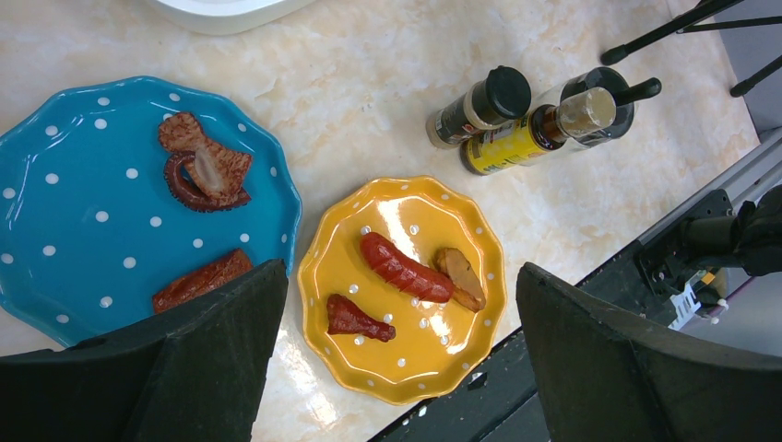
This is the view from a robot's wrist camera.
1. relative to the yellow plate located at (408, 368), is the gold pourer cap located at (587, 110) down or up in the photo
up
2. which direction does the yellow bottle need to go to line up with the gripper, right or left as seen in the picture?
left
3. in this photo, which way does the yellow plate located at (408, 368) have to slide to end up at the yellow bottle: right or left?
right
4. Camera stays still; the gold pourer cap located at (587, 110) moves. Right or left to be horizontally centred?
left
5. Which direction, right or left, gets the blue plate located at (101, 238) over to the yellow bottle?
right
6. Down or up in the picture: which way must the yellow plate located at (408, 368) go to end up at the blue plate located at (101, 238)?
up
